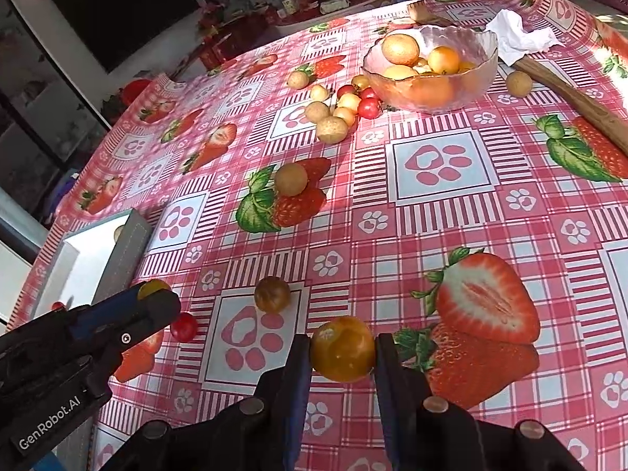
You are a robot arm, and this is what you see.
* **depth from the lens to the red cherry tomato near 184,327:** 20.1 centimetres.
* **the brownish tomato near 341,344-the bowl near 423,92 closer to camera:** The brownish tomato.
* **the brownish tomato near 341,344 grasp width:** 2.3 centimetres.
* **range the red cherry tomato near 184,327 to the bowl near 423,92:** 24.5 centimetres.
